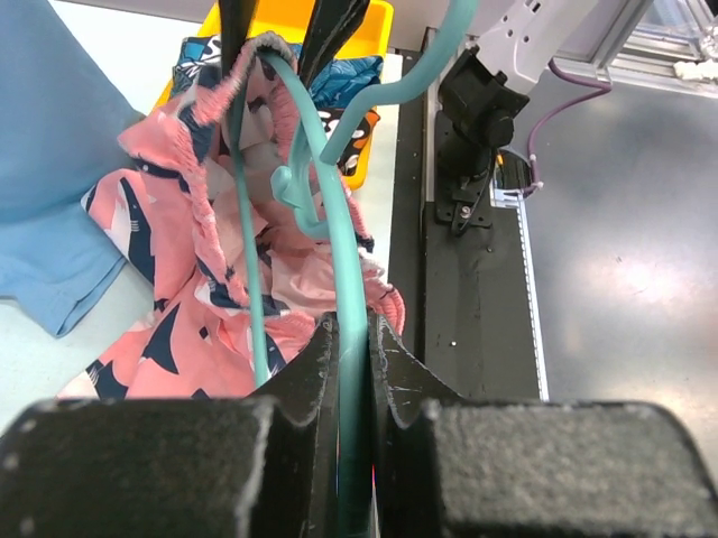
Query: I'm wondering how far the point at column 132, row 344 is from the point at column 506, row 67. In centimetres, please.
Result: 44.9
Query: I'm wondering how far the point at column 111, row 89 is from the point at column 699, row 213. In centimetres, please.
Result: 72.6
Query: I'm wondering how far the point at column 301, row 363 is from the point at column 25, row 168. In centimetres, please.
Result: 44.5
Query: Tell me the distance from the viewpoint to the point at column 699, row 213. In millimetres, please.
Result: 593
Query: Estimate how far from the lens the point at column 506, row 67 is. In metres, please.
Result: 0.426
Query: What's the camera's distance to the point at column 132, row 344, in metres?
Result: 0.414
